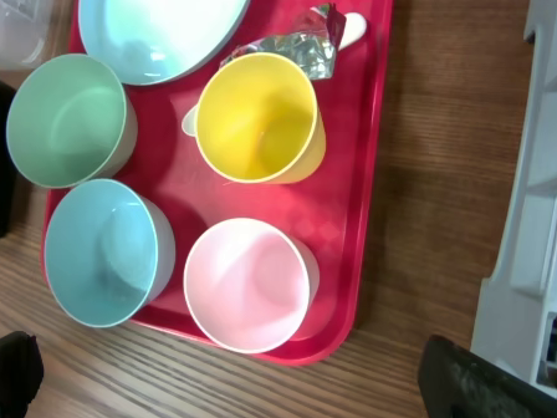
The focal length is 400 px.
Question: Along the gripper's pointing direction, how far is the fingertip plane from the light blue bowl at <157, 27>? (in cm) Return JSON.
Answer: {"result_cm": 33.3}

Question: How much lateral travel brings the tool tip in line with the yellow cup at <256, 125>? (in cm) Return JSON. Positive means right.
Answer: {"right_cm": 2.1}

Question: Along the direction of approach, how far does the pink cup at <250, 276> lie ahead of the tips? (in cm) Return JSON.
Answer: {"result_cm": 18.1}

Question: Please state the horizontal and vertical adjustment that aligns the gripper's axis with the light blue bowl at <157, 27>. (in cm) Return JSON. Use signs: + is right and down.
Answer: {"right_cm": -6.6, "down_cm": -6.6}

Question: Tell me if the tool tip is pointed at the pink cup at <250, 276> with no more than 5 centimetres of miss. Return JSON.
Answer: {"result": false}

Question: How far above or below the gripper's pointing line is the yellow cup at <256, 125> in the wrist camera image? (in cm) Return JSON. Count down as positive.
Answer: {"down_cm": -0.2}

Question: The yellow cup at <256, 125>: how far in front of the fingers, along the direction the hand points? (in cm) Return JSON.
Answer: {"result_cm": 22.1}

